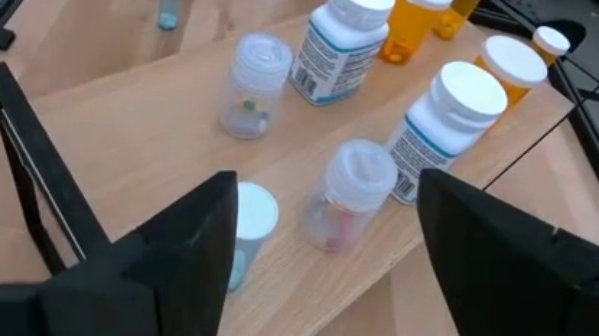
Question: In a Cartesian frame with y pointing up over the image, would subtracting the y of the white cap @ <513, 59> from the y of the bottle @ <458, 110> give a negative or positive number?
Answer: Negative.

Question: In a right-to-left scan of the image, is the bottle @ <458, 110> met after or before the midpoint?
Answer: Before.

